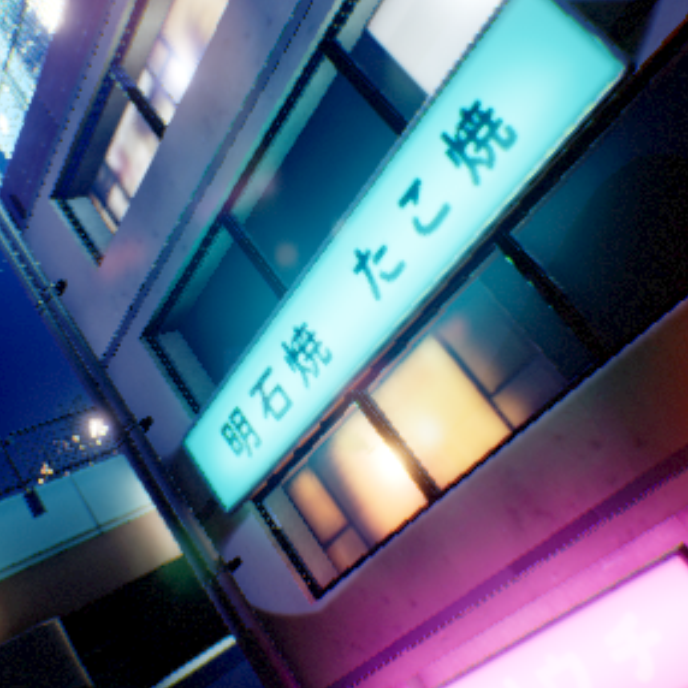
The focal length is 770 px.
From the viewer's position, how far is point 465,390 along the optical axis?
893 centimetres

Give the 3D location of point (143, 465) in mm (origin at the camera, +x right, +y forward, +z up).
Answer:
(-3127, 11873, -1844)

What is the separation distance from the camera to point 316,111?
9.41m

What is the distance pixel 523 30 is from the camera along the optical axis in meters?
6.80

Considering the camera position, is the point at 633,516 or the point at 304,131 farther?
the point at 304,131

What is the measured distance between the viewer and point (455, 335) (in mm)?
8838

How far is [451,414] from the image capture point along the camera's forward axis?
9.13 meters

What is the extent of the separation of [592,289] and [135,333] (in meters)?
6.94

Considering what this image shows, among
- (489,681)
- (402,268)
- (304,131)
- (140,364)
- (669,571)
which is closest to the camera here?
(669,571)

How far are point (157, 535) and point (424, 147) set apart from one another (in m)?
11.4

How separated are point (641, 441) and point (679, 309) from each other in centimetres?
127

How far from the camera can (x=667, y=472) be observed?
7034mm

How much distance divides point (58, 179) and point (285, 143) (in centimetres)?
461

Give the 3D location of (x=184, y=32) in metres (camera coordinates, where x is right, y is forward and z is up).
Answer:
(-2.27, 10.51, 4.41)

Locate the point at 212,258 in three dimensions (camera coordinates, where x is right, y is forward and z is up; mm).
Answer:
(-1930, 11066, 1269)

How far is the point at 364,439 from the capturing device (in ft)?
33.0

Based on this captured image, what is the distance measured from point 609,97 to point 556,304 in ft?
6.41

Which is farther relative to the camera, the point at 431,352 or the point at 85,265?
the point at 85,265

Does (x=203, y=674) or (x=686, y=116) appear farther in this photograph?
(x=203, y=674)

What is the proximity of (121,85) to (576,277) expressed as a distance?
23.1ft

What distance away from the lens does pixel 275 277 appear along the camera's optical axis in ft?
32.1

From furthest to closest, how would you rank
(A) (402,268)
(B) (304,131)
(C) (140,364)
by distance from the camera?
(C) (140,364) → (B) (304,131) → (A) (402,268)

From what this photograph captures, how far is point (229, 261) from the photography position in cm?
1100
